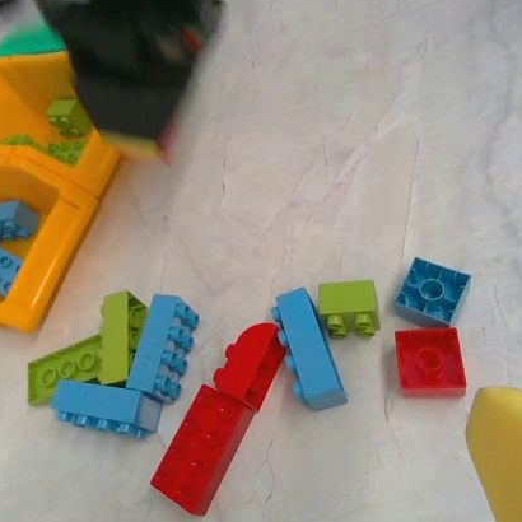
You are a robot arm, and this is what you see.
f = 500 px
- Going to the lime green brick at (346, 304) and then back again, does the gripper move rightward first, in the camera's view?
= yes
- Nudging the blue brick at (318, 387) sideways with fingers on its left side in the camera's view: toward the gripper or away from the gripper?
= away from the gripper
